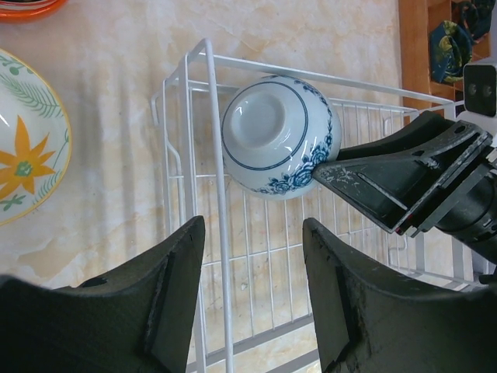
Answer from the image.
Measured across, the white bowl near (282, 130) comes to 9 cm.
